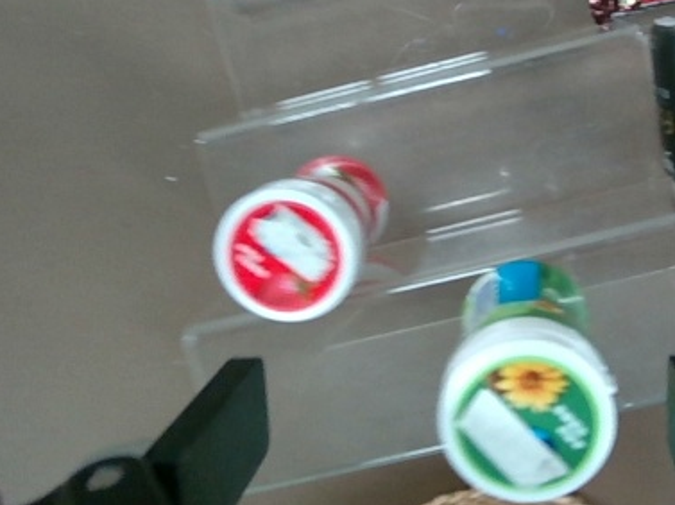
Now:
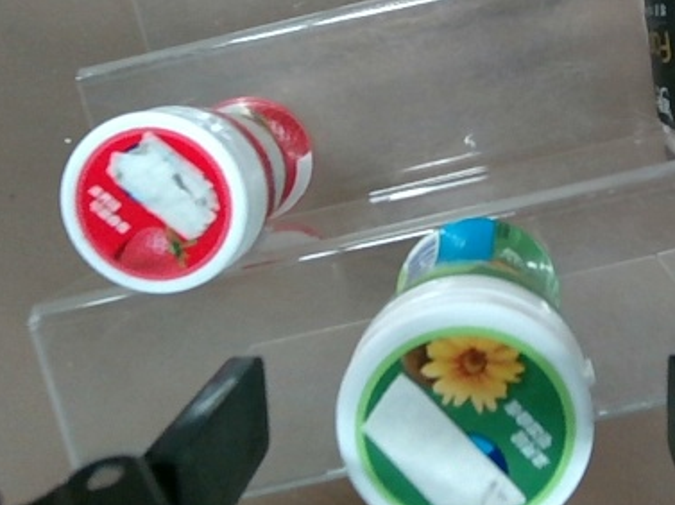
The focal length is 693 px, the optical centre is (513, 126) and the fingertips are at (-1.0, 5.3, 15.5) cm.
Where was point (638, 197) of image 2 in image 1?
[647, 242]
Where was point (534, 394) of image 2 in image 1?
[573, 401]
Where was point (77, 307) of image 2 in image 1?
[223, 328]
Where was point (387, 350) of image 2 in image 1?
[473, 371]
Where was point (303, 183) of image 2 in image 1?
[382, 224]
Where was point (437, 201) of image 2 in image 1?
[489, 239]
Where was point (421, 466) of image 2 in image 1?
[498, 448]
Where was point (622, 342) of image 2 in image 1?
[637, 352]
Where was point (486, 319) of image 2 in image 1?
[540, 350]
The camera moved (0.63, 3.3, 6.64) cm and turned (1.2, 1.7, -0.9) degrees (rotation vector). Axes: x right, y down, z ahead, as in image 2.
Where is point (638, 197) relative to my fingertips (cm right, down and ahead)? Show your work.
Match in image 1: (647, 242)
Lens distortion: small
Without the rotation = (647, 242) rotated by (-1.2, -1.7, 0.9) degrees = (624, 258)
Disparity in y = 258 − 197 = 61 px
Pixels from centre = 258 − 126 = 132 px
Depth = (focal length × move down − pixels from centre × move ahead) / disparity = (693 × 3.3 − 132 × 6.64) / 61 = (2286.9 − 876.48) / 61 = 1410.42 / 61 = 23.1 cm
Right of the camera = (x − centre x) × depth / focal length = (638 − 513) × 23.1 / 693 = 4.2 cm
Down from the camera = (y − centre y) × depth / focal length = (197 − 126) × 23.1 / 693 = 2.4 cm
From the fingertips = (right, down, depth) − fingertips = (4.2, 2.4, 23.1) − (-1.0, 5.3, 15.5) = (5.2, -2.9, 7.6) cm
Between the fingers? no
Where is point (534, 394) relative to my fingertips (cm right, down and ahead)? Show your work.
Match in image 1: (573, 401)
Lens distortion: small, but there's too little parallax to triangulate reliably
Estimated depth ≈ 14.2 cm
Right of the camera = (x − centre x) × depth / focal length = (534 − 513) × 14.2 / 693 = 0.4 cm
Down from the camera = (y − centre y) × depth / focal length = (394 − 126) × 14.2 / 693 = 5.5 cm
From the fingertips = (right, down, depth) − fingertips = (0.4, 5.5, 14.2) − (-1.0, 5.3, 15.5) = (1.4, 0.2, -1.3) cm
Between the fingers? yes
